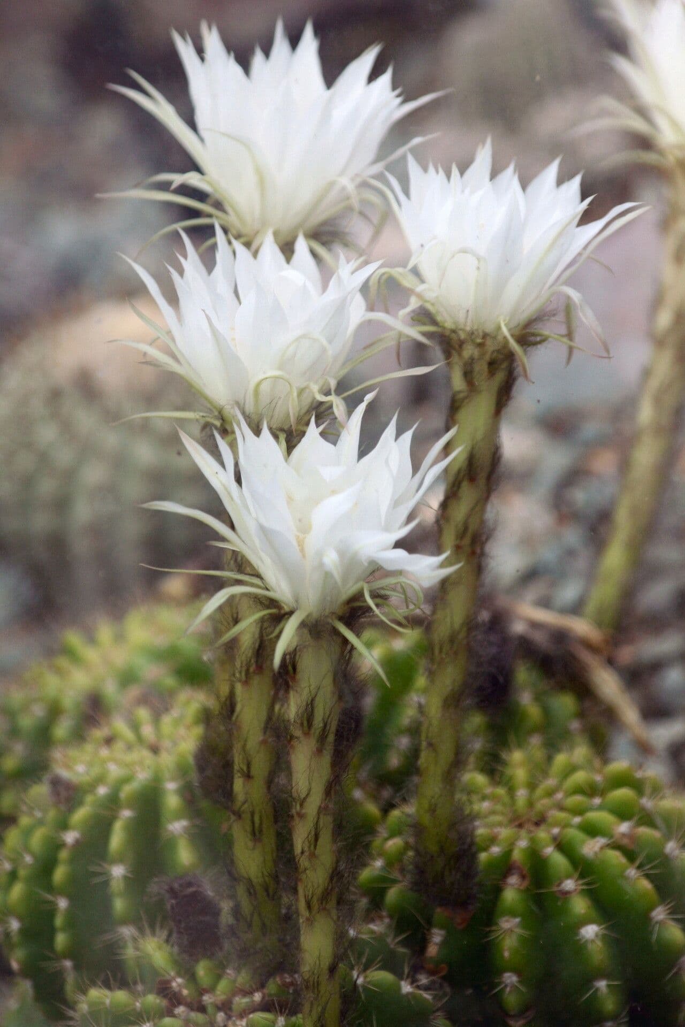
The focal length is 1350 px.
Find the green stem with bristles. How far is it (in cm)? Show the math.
Position in the image: (457, 596)
Endpoints: (428, 891), (481, 341)
Apparent span = sqrt((481 - 428)**2 + (891 - 341)**2) = 553 px
Physical span ~ 15.2 cm
Depth = focal length * physical span / apparent span = 1350 * 15.2 / 553 = 37.1 cm
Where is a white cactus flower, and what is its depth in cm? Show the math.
Position in the image: (278, 131)
Endpoints: (117, 89), (379, 147)
Apparent span = sqrt((379 - 117)**2 + (147 - 89)**2) = 268 px
Physical span ~ 7.6 cm
Depth = focal length * physical span / apparent span = 1350 * 7.6 / 268 = 38.3 cm
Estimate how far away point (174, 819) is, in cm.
41.4
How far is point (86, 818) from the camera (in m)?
0.42
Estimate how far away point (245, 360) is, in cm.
33.7
